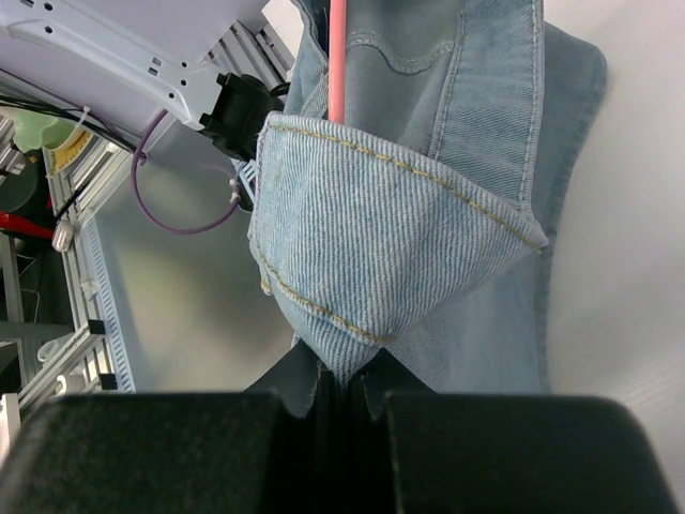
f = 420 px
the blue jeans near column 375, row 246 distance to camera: 89 millimetres
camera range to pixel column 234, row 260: 606 millimetres
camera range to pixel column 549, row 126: 393 millimetres
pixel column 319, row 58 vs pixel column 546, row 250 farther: pixel column 546, row 250
